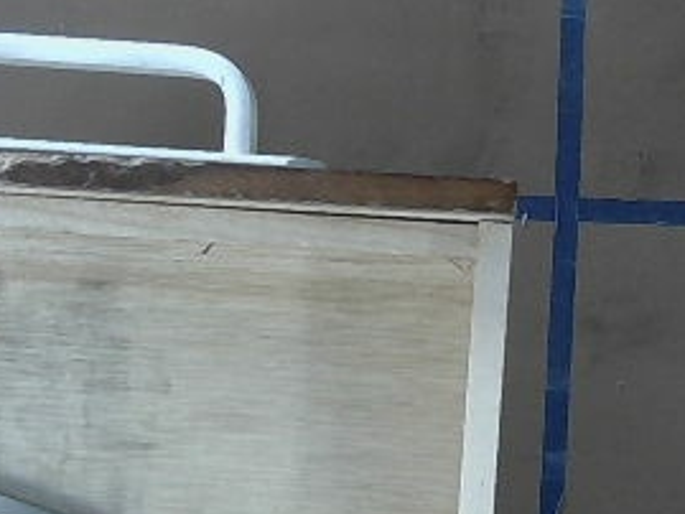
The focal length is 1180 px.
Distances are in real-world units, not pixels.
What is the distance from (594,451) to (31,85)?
27.1cm

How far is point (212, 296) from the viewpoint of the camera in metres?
0.376

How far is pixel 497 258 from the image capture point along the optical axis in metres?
0.319

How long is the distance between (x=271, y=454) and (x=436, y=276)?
0.249 feet

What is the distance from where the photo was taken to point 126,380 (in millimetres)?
379

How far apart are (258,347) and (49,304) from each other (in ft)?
0.219

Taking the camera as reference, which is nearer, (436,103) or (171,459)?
(171,459)

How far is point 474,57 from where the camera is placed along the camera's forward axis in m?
0.466

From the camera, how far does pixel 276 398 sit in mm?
373

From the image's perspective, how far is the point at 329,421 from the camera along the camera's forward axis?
1.218 ft

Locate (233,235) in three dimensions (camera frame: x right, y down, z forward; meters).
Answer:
(-0.031, -0.006, 0.349)

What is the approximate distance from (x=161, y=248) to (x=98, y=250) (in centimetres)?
2.0

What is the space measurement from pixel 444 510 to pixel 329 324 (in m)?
0.068

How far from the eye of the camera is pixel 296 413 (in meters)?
0.373

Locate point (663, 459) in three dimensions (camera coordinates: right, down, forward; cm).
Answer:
(13.1, 8.3, 47.5)

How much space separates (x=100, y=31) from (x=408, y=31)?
12.3cm

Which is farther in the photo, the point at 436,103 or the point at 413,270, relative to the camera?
the point at 436,103

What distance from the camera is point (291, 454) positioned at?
14.67 inches

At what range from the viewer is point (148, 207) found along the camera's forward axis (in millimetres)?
331

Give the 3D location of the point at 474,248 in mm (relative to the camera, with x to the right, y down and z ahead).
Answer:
(37, -2, 326)
